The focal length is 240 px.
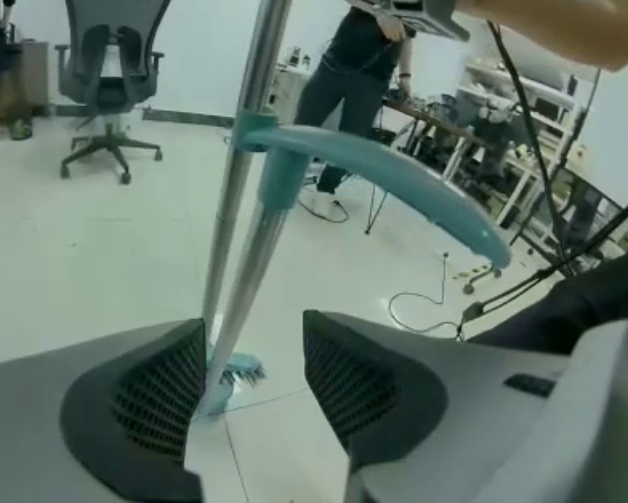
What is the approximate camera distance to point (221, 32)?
1.585 metres

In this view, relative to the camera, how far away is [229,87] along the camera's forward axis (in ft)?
6.608

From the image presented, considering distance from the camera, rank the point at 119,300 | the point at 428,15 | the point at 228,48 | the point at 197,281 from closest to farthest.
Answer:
the point at 428,15 → the point at 119,300 → the point at 197,281 → the point at 228,48

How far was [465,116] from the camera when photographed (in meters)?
3.208

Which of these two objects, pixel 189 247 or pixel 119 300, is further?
pixel 189 247

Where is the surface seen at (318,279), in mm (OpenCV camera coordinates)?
(19, 123, 1087)

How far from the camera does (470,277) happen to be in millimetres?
1575

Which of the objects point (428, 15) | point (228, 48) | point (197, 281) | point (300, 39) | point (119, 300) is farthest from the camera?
point (300, 39)

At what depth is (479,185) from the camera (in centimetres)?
297.1

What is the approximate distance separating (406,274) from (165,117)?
249.9 centimetres

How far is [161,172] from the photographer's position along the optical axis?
4.020 feet

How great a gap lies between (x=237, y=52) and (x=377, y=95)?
5.615 feet

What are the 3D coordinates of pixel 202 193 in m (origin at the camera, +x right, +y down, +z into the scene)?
(-0.624, -0.321, 1.236)

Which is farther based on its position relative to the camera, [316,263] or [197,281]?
[316,263]

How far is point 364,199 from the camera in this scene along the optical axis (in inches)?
75.48

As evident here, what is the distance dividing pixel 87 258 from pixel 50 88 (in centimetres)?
218.4

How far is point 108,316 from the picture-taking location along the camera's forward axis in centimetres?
58.1

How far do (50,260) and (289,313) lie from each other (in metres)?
0.919

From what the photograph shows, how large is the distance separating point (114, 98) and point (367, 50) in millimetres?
1280

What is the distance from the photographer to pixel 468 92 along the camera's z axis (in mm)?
3088

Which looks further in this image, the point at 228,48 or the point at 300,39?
the point at 300,39

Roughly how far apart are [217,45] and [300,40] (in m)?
0.923

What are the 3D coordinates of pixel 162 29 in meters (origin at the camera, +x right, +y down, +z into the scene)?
(-1.269, -1.970, 1.293)
